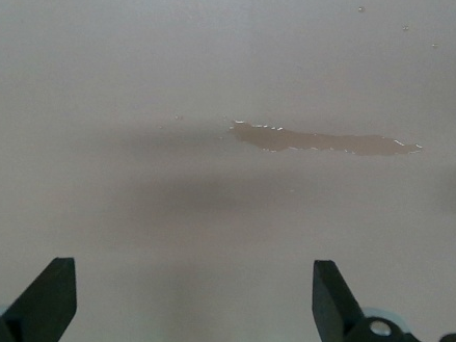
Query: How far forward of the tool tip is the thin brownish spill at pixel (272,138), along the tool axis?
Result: Looks like 42.3 cm.
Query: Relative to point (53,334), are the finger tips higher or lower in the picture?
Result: In the picture, the finger tips appear higher than point (53,334).
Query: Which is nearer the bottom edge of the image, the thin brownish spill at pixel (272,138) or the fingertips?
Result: The fingertips are nearer the bottom of the image than the thin brownish spill at pixel (272,138).
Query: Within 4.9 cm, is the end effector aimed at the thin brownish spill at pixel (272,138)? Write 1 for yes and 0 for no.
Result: 0
